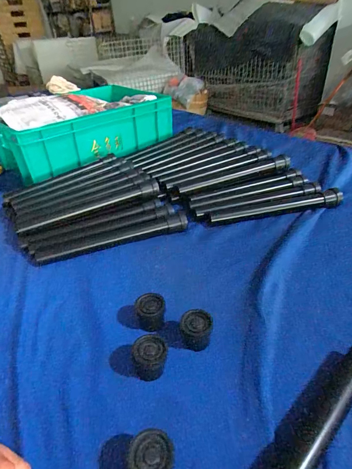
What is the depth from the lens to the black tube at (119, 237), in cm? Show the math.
Opposite edges: (33, 258), (187, 219)
Physical span across the line of sight ≈ 26.5 cm
Apparent span = √((187 - 33)² + (258 - 219)²) = 159 px
Focal length ≈ 300 px
Distance = focal length × physical span / apparent span = 300 × 26.5 / 159 = 50.0 cm
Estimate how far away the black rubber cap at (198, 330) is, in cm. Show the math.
Opposite edges: (196, 309), (196, 351)
Physical span across the line of sight ≈ 4.8 cm
Apparent span = 351 - 309 = 42 px
Distance = focal length × physical span / apparent span = 300 × 4.8 / 42 = 34.3 cm
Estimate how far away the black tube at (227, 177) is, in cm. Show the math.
Opposite edges: (179, 191), (289, 159)
Physical span across the line of sight ≈ 23.1 cm
Apparent span = √((289 - 179)² + (191 - 159)²) = 115 px
Distance = focal length × physical span / apparent span = 300 × 23.1 / 115 = 60.3 cm
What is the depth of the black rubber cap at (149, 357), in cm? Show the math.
Opposite edges: (149, 334), (149, 381)
Physical span across the line of sight ≈ 4.9 cm
Apparent span = 381 - 334 = 47 px
Distance = focal length × physical span / apparent span = 300 × 4.9 / 47 = 31.3 cm
